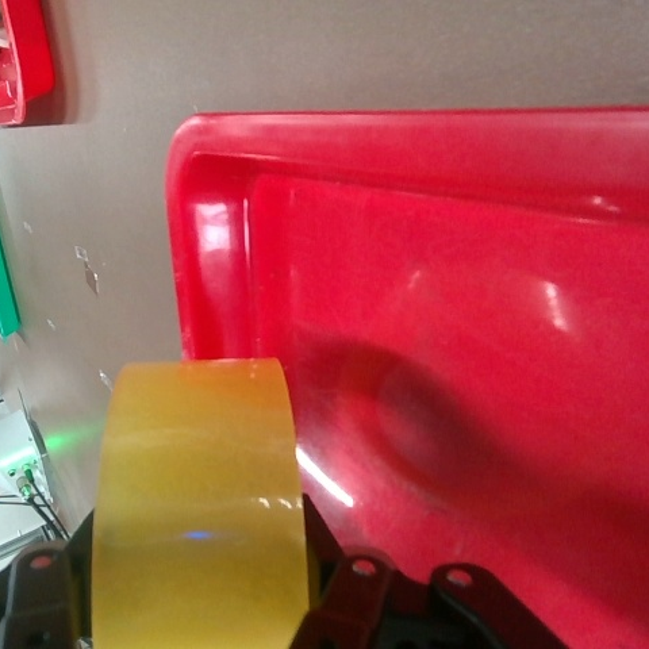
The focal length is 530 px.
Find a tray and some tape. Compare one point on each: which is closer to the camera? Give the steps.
Tray: at (463, 338), depth ≈ 15.4 cm
Tape: at (198, 514), depth ≈ 12.3 cm
Comparison: 12.3 < 15.4
Closer to the camera: tape
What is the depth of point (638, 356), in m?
0.116
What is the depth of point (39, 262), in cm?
63.7
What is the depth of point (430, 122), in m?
0.114
